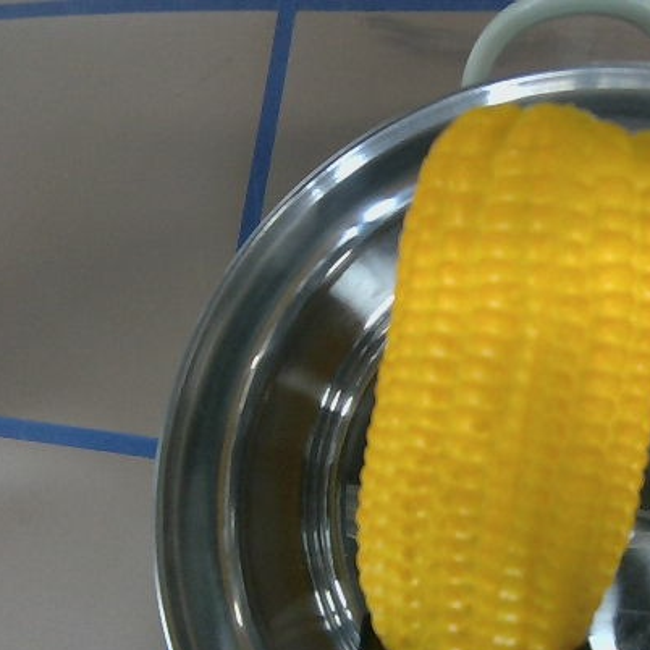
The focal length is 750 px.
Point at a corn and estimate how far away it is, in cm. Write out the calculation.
Location: (545, 235)
Edges: (372, 420), (643, 465)
Size in pixels = sqrt((643 - 372)**2 + (465 - 420)**2) = 275 px
Actual size ~ 4.5 cm
Distance = focal length * actual size / size in pixels = 750 * 4.5 / 275 = 12.3 cm
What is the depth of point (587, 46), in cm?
35.6
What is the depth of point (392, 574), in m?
0.123
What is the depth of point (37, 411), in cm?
37.6
